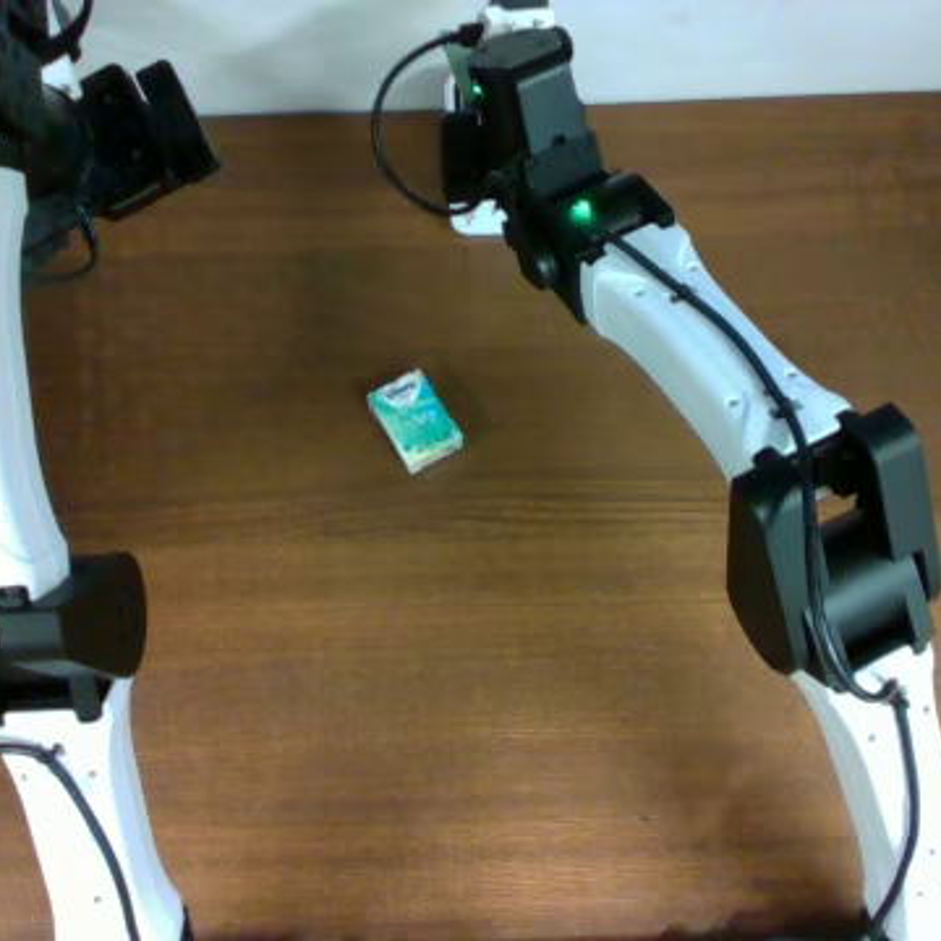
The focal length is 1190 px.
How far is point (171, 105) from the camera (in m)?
0.650
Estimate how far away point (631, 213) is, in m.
0.683
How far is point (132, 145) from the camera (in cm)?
63.2
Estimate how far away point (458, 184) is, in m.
0.843
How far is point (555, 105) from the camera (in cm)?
69.9
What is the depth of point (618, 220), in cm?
68.0
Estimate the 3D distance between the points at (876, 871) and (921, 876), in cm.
3.3
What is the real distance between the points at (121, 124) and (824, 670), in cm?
46.1
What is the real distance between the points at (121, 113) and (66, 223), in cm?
6.5
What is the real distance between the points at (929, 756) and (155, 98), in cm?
54.9
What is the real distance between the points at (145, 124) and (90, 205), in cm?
5.2
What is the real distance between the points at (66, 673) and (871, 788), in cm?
41.2
